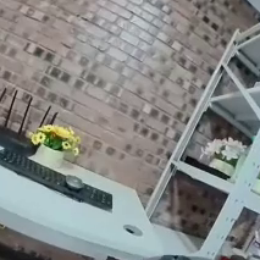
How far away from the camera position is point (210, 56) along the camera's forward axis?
3.617ft

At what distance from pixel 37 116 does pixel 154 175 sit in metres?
0.724

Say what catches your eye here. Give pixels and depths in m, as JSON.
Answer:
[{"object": "keyboard", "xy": [46, 177], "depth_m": 0.587}]

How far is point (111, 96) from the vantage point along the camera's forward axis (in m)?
1.030

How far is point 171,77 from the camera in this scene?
1071 mm

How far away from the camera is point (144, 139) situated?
1.048 meters

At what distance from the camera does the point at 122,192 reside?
2.896 feet

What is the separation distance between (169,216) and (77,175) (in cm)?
62.8

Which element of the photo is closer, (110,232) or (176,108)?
(110,232)

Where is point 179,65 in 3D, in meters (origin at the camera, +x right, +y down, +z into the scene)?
(0.288, -0.399, 1.078)

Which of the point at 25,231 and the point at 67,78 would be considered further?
the point at 67,78

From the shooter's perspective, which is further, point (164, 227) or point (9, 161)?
point (164, 227)

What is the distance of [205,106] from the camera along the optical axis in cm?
102.3

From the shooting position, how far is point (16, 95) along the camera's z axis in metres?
0.969

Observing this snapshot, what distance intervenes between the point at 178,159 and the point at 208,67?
2.041 ft

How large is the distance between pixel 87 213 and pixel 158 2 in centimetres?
120.8

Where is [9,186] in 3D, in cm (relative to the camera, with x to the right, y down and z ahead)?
(-34.5, 14.2, 47.6)

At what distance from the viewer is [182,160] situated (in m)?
1.062
